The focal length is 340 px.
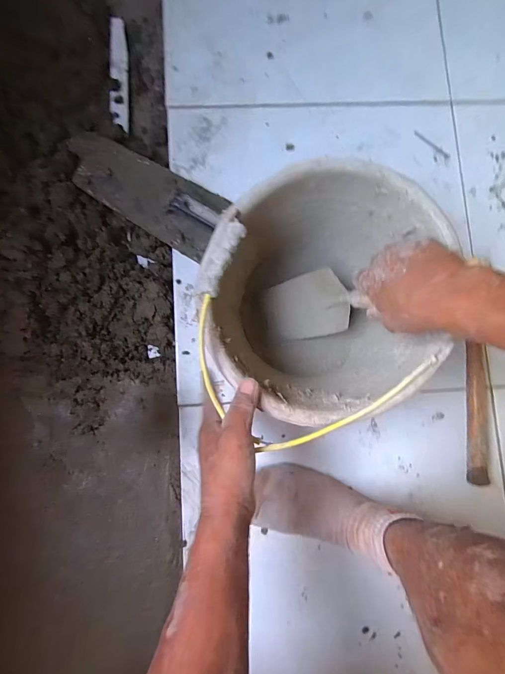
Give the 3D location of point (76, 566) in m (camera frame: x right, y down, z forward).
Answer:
(-0.258, 0.337, 0.498)

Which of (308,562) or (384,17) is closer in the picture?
(308,562)

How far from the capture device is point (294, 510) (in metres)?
0.461

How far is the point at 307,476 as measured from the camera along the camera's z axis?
1.632 feet

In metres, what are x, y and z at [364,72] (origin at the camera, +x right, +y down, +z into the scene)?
(0.205, -0.482, 0.620)

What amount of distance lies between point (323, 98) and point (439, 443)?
2.046 ft

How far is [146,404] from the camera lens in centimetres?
52.9

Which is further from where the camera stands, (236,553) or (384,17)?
(384,17)

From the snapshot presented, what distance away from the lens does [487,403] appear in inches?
20.90

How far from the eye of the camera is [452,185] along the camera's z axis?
591mm

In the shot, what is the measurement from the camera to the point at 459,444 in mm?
525

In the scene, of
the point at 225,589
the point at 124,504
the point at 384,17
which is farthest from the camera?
the point at 384,17

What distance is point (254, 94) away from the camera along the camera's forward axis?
590 mm

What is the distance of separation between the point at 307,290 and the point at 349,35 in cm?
52.2

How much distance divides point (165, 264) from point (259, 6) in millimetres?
498

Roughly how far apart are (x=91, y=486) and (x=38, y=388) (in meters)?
0.168

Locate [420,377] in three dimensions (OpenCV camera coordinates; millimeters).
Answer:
(169, 40, 341)

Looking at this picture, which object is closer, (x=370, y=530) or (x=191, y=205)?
(x=370, y=530)

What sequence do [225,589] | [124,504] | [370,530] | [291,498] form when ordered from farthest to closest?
[124,504]
[291,498]
[370,530]
[225,589]

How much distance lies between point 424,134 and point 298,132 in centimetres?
22.5

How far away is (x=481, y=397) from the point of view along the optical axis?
0.521 metres

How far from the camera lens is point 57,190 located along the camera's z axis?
51.9 centimetres

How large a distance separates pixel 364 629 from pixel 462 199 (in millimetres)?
696
